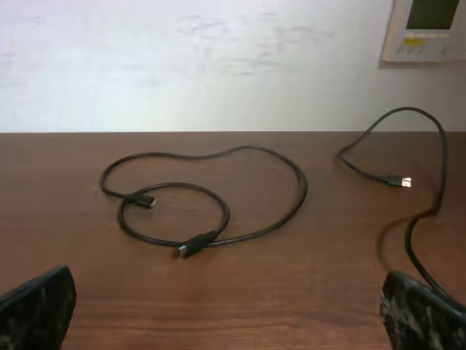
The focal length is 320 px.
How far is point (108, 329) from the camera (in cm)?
26.2
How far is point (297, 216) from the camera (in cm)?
39.9
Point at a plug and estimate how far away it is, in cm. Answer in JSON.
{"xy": [192, 246], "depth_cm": 33.5}
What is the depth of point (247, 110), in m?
0.605
